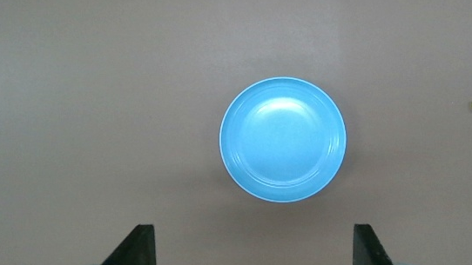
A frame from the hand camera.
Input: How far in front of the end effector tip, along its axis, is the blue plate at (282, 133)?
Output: About 38 cm
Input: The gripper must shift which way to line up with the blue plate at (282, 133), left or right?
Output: Right
